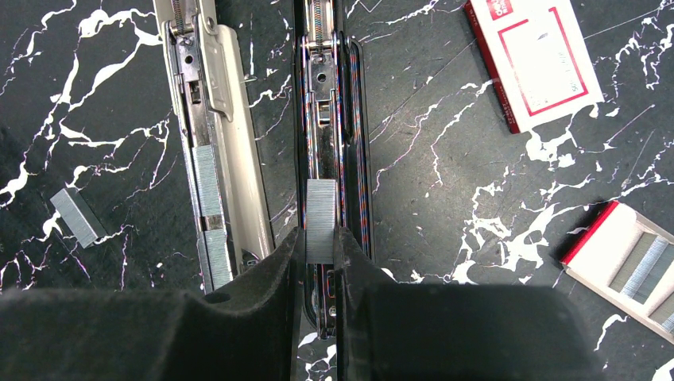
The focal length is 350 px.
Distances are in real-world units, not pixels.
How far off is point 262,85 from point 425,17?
9.1 centimetres

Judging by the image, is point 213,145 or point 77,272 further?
point 77,272

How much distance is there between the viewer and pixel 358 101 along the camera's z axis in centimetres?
17.2

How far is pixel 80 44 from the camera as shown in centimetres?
19.7

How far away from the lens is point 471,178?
0.580ft

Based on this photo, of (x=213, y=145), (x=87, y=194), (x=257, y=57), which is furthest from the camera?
(x=87, y=194)

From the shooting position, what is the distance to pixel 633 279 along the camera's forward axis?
0.17 m

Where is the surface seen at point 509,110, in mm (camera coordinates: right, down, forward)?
(83, -40, 165)

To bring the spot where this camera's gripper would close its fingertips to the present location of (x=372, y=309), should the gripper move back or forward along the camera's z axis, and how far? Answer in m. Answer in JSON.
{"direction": "back", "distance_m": 0.116}

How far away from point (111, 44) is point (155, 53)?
27mm

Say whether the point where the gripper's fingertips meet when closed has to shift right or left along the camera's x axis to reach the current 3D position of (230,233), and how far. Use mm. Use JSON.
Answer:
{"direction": "left", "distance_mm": 44}

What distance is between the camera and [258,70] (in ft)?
0.61

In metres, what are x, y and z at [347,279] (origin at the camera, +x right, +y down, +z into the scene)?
(0.003, 0.022, 0.087)

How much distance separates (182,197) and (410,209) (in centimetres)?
12.9

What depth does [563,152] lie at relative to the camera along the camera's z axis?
17.0 centimetres

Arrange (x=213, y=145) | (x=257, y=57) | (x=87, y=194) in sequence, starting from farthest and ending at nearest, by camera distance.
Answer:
1. (x=87, y=194)
2. (x=257, y=57)
3. (x=213, y=145)

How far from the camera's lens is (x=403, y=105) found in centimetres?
17.7

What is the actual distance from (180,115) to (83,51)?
92 millimetres

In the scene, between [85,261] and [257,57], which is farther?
[85,261]

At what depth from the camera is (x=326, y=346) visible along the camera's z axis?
0.20m

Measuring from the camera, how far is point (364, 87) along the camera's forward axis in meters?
0.18

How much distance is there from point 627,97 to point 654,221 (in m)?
0.06

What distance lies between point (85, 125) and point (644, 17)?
29.9 cm

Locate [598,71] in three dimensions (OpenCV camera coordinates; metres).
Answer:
(0.126, -0.059, 0.164)

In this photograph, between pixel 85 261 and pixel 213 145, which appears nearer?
pixel 213 145

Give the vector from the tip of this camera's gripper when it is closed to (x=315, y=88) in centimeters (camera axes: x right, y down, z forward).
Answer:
(-0.2, -6.5, 0.5)

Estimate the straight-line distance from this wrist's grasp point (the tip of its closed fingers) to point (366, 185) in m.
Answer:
0.04
